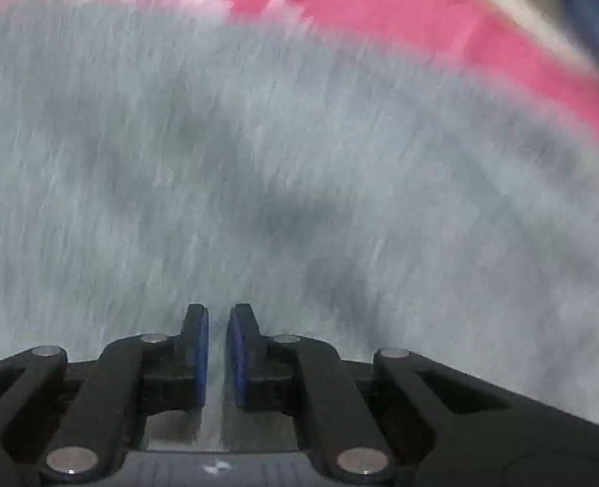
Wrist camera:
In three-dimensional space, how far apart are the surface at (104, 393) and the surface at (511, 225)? approximately 13.0 centimetres
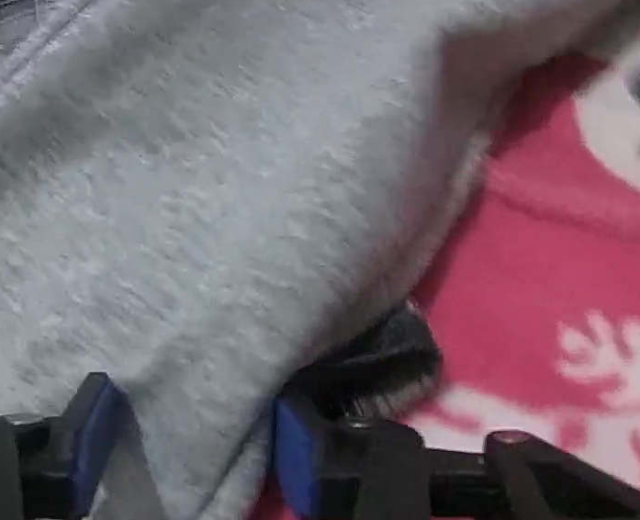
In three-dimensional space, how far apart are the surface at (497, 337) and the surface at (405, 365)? approximately 3.2 centimetres
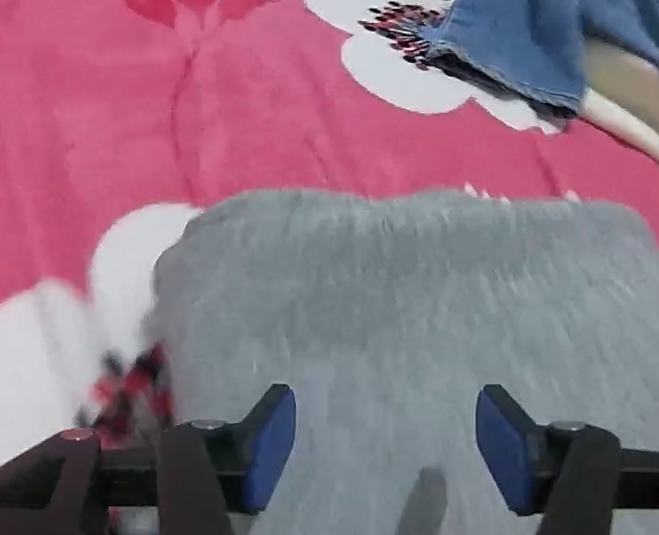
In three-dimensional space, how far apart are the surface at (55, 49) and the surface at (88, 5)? approximately 6.3 centimetres
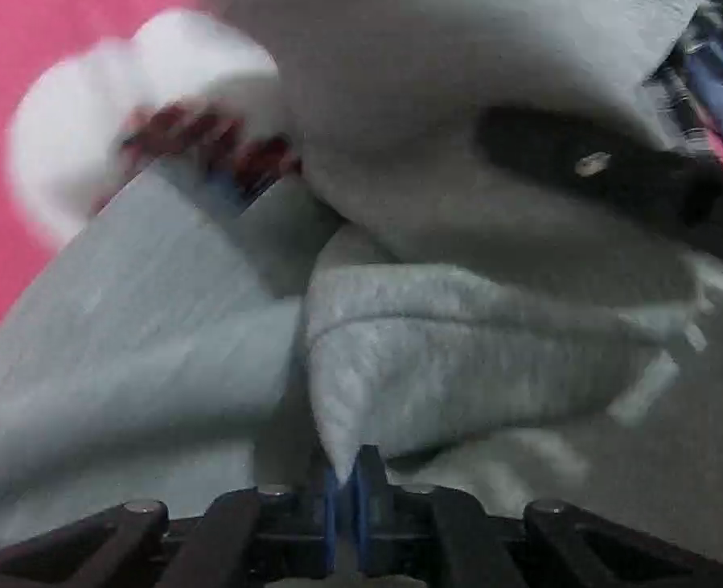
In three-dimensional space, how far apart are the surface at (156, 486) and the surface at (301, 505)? approximately 8.5 centimetres
